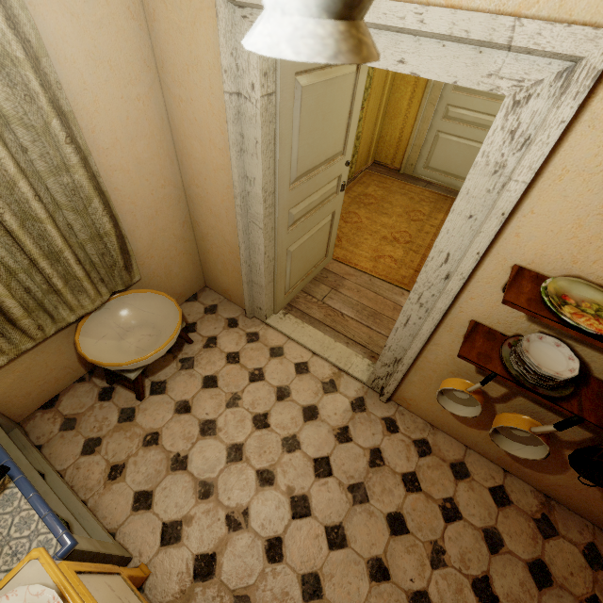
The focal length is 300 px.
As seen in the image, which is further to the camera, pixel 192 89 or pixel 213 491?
pixel 213 491

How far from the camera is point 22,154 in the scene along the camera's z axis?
1.48m

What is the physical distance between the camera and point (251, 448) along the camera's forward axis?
7.18 feet

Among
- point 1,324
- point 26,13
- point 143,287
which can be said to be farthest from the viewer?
point 143,287

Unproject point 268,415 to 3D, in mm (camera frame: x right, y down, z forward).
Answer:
(-262, 889, 2361)

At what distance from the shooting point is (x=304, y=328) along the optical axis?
2926mm

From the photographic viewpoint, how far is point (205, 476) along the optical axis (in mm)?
2049

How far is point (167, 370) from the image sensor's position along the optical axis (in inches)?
101

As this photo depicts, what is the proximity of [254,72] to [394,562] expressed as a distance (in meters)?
2.85

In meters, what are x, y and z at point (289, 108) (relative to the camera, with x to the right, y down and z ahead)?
(-0.07, -1.13, 1.76)

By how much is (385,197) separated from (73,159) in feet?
13.9

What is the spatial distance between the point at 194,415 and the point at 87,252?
137 centimetres

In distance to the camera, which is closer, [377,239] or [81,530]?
[81,530]

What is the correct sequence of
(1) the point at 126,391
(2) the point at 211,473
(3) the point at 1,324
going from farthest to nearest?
1. (1) the point at 126,391
2. (2) the point at 211,473
3. (3) the point at 1,324

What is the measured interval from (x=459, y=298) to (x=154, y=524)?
2249 mm

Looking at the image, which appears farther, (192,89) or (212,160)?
(212,160)

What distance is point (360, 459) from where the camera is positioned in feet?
7.20

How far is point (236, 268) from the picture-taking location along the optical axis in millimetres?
2691

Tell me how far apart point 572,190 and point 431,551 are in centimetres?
210

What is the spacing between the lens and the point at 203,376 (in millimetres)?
2541

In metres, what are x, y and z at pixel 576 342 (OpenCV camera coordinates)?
(1.28, 0.19, 1.40)

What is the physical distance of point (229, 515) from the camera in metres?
1.91

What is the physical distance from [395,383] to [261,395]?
106 centimetres
